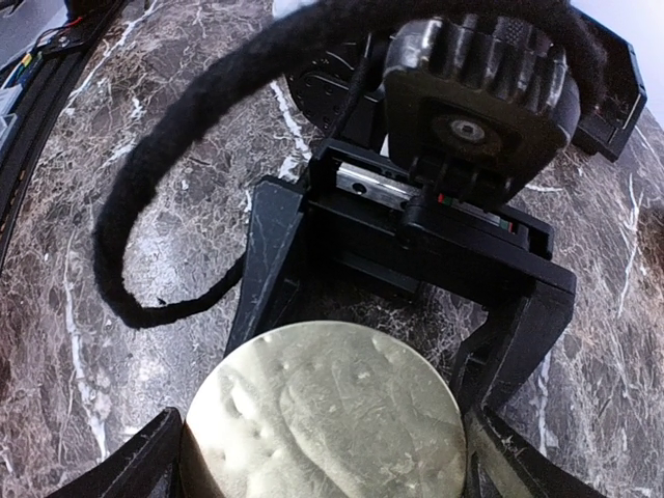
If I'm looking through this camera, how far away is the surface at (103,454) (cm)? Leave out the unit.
13.6

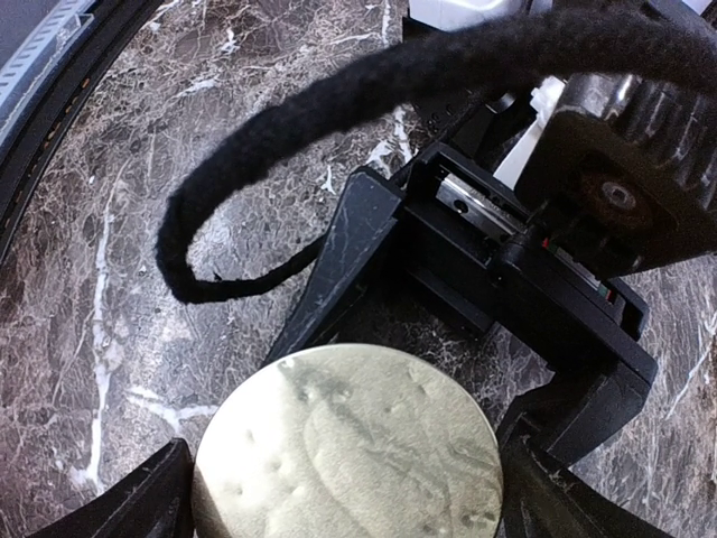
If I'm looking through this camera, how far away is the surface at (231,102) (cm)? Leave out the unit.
21.3

